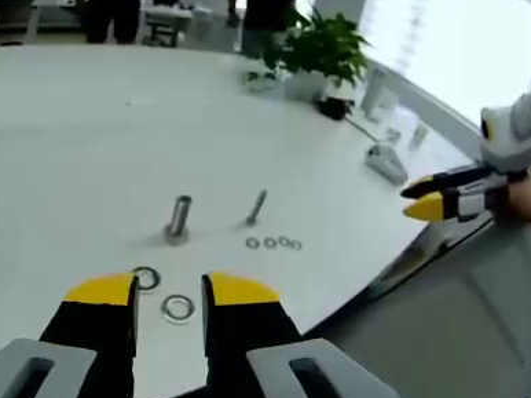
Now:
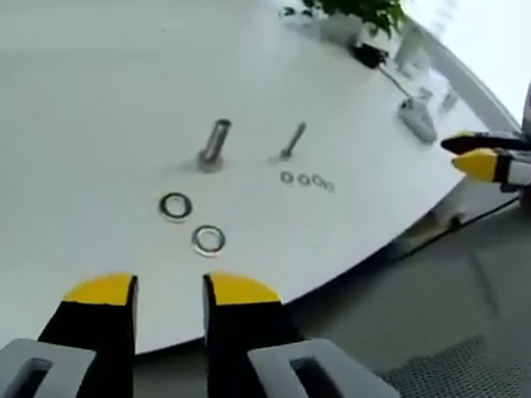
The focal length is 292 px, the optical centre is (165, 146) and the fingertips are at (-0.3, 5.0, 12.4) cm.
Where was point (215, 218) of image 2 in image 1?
[183, 287]
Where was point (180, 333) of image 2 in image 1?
[169, 391]
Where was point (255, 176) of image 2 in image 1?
[221, 245]
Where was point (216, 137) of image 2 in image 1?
[179, 212]
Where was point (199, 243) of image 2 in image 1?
[169, 312]
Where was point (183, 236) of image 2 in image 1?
[153, 306]
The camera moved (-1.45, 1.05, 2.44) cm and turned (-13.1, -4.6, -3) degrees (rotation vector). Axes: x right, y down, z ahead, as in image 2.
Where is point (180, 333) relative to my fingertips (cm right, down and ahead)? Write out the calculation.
Match in image 1: (169, 391)
Lens distortion: too large to triangulate
Depth ≈ 21.5 cm
Right of the camera ≈ 1.3 cm
Down from the camera ≈ 16.1 cm
Offset = (right, down, depth) − fingertips = (1.3, 16.1, 21.5) − (-0.3, 5.0, 12.4) = (1.6, 11.1, 9.1) cm
If I closed now, would that point be between the fingertips? no
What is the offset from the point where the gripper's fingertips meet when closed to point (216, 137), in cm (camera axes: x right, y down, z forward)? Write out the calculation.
Match in image 1: (179, 212)
Lens distortion: small
With the camera's turn undone = (179, 212) rotated by (13.1, 4.6, 3) degrees = (200, 146)
Disparity in x = 200 − 216 = -16 px
Pixels from centre = 200 − 165 = 35 px
Depth = (focal length × move right − pixels from centre × move ahead) / disparity = (292 × (-1.45) − 35 × 2.44) / (-16) = (-423.4 − 85.4) / (-16) = -508.8 / (-16) = 31.8 cm
Right of the camera = (x − centre x) × depth / focal length = (216 − 165) × 31.8 / 292 = 5.6 cm
Down from the camera = (y − centre y) × depth / focal length = (137 − 146) × 31.8 / 292 = -1.0 cm
Offset = (right, down, depth) − fingertips = (5.6, -1.0, 31.8) − (-0.3, 5.0, 12.4) = (5.9, -6.0, 19.4) cm
If I closed now, would that point be between the fingertips? no
